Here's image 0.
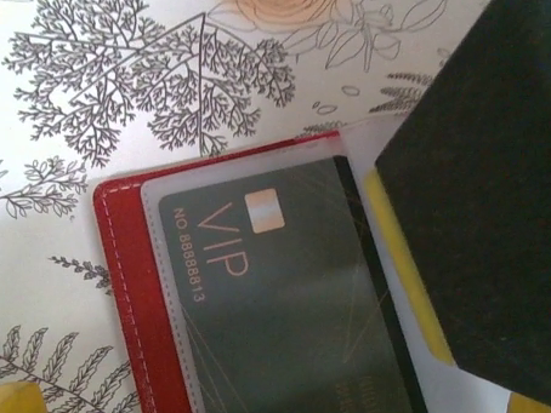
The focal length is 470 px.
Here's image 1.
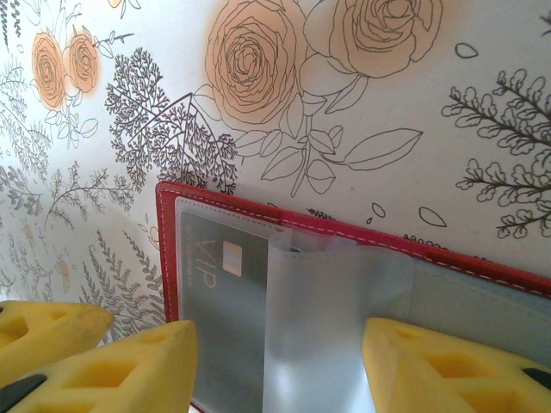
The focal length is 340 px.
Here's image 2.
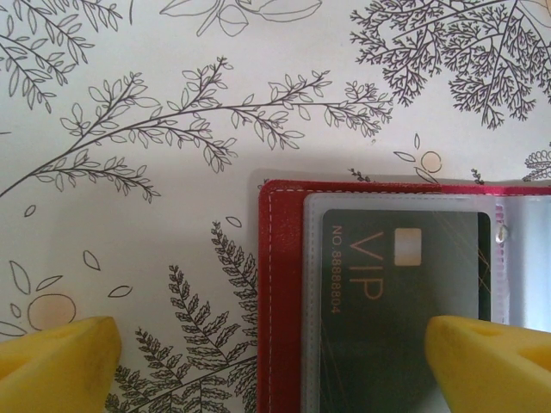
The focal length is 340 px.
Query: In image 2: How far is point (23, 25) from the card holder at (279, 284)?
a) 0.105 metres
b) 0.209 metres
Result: a) 0.105 metres
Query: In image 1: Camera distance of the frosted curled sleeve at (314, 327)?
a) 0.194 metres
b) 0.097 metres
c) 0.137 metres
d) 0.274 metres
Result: b) 0.097 metres
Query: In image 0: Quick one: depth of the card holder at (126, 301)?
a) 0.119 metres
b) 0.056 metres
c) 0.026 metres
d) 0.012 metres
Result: a) 0.119 metres
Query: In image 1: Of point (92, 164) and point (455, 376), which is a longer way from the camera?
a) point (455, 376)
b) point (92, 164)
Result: b) point (92, 164)
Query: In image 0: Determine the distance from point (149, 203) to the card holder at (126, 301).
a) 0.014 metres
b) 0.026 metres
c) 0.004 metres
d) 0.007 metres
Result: b) 0.026 metres
